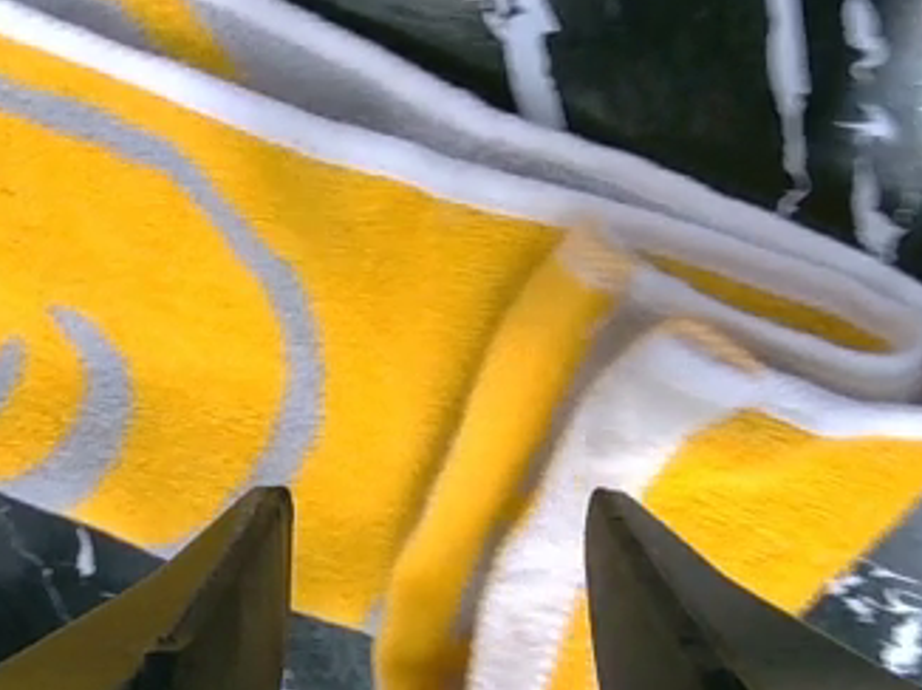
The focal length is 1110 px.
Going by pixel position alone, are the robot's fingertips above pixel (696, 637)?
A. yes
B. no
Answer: A.
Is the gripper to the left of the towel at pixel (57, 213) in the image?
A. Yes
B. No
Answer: B.
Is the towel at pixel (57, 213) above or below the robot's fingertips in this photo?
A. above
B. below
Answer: A.
